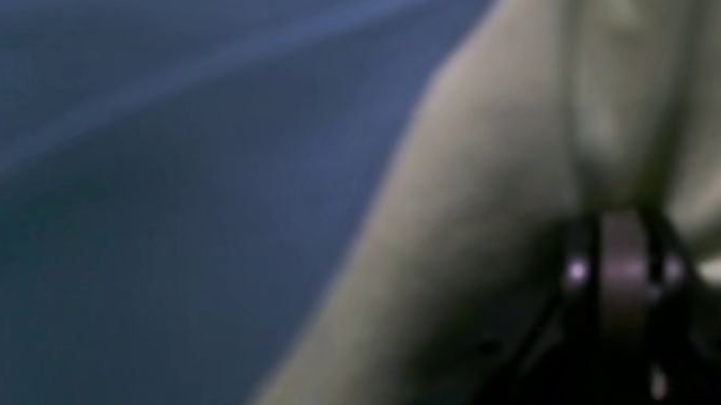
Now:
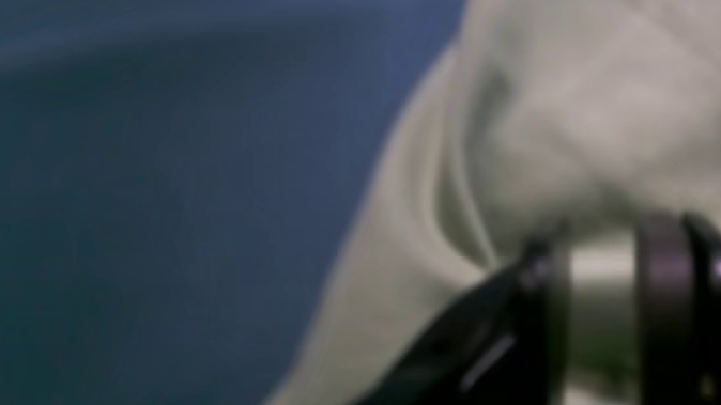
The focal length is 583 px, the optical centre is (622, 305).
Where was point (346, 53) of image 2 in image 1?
[117, 118]
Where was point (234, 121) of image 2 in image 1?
[11, 226]
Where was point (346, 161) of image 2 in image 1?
[128, 252]
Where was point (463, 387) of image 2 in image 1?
on the gripper
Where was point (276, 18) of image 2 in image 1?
[43, 94]
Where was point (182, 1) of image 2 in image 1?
out of view
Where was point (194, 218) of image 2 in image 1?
out of view
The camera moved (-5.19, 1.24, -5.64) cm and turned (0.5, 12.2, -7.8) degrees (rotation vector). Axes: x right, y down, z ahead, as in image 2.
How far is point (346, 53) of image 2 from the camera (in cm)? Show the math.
In image 1: (117, 118)
Lens distortion: too large to triangulate
Depth by eye ≈ 15.5 cm
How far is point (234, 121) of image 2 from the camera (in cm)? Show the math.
In image 1: (11, 226)
Lens distortion: too large to triangulate
Depth by eye ≈ 15.0 cm
